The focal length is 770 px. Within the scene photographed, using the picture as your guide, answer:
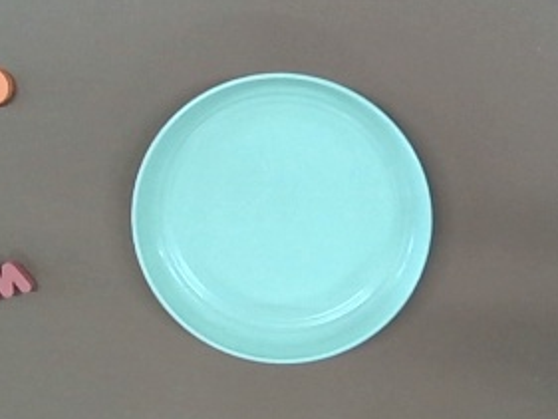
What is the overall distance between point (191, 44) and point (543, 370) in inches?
13.26

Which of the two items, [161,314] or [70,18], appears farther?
[161,314]

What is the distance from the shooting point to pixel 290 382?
56.5 centimetres

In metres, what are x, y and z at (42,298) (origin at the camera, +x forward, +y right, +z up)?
(0.566, -0.170, -0.064)

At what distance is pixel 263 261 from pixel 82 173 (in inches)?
5.47

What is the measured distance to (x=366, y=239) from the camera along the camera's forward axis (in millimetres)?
528

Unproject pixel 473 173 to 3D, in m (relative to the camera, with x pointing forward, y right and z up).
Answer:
(0.516, 0.132, 0.024)

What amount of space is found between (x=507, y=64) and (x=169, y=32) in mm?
224

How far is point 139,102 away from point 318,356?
213 mm

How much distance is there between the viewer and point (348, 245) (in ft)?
1.740

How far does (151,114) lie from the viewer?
0.525 m

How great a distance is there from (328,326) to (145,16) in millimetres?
245

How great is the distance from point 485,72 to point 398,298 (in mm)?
163

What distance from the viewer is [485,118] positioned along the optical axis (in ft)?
1.660

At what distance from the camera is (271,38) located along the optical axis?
1.658ft

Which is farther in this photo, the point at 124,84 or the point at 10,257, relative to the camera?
the point at 10,257

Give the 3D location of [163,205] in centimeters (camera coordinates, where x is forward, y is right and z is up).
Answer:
(52.7, -7.7, 0.3)

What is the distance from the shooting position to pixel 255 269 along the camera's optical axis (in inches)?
21.30

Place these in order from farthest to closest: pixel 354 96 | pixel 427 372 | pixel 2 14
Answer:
pixel 427 372 → pixel 2 14 → pixel 354 96

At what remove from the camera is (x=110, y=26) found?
51.3 centimetres

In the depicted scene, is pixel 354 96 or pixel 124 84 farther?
pixel 124 84

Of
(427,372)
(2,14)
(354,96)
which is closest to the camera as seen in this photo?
(354,96)

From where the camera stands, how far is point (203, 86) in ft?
1.696
